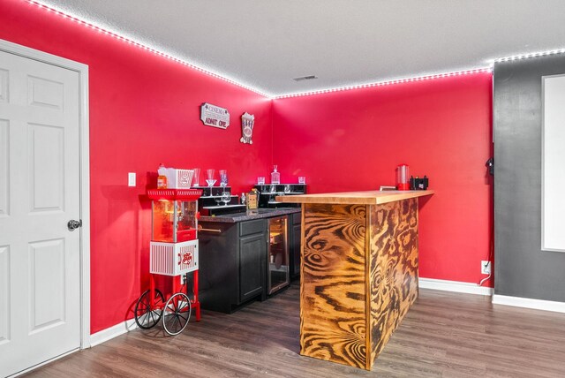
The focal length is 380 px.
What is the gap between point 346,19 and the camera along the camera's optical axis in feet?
9.97

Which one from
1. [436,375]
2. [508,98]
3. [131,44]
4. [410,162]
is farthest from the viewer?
[410,162]

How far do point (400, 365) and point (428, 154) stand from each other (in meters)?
2.83

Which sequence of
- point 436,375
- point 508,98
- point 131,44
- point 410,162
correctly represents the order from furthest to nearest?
point 410,162, point 508,98, point 131,44, point 436,375

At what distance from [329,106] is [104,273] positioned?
3.60m

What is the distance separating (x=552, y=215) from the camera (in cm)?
387

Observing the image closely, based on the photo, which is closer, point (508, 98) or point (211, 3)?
point (211, 3)

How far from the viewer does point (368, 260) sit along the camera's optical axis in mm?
2520

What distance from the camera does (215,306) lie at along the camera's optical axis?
3.79 meters

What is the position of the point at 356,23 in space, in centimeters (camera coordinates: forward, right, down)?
(311, 61, -137)

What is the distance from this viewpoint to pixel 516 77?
4.03 m

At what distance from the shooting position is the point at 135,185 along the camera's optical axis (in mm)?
3406

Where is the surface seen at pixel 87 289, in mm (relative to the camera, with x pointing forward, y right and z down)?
(2982, -1547, 796)

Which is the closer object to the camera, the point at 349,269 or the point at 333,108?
the point at 349,269

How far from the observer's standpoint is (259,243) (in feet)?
13.3

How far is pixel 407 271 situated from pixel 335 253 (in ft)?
4.90

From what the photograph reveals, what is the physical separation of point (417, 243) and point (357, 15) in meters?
2.62

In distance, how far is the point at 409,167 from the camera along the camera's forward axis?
4.81 metres

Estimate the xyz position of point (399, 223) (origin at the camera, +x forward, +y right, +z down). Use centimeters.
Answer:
(343, 107, 31)

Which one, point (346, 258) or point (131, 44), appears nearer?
point (346, 258)

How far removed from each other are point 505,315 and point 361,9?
3.19 m

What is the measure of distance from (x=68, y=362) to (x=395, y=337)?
8.34ft

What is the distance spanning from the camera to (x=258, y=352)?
113 inches
